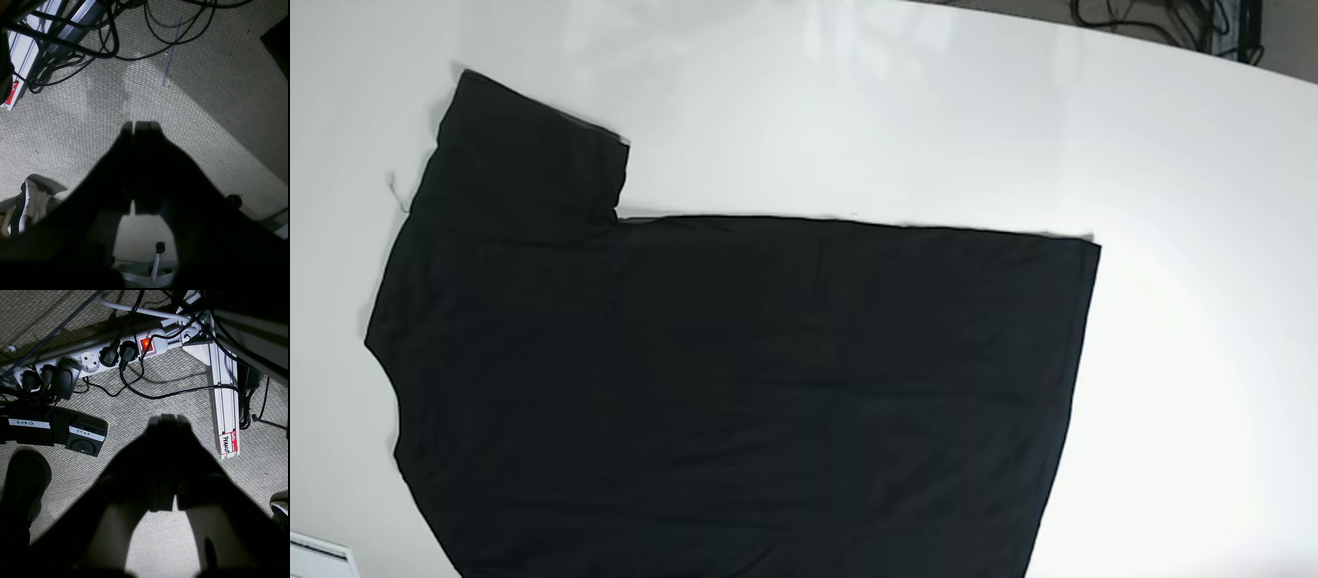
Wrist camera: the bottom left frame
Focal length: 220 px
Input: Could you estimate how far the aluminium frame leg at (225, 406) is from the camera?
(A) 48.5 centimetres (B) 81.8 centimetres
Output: (A) 48.5 centimetres
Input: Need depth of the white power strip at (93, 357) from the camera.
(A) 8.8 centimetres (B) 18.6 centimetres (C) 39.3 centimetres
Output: (C) 39.3 centimetres
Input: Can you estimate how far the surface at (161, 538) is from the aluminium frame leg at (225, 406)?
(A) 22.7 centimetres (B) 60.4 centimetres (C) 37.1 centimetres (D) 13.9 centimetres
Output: (B) 60.4 centimetres
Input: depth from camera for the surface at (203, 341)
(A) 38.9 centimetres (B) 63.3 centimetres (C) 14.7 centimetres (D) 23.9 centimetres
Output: (A) 38.9 centimetres
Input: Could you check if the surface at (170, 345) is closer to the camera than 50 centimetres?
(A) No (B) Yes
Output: (B) Yes
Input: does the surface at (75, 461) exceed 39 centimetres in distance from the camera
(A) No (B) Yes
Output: (B) Yes
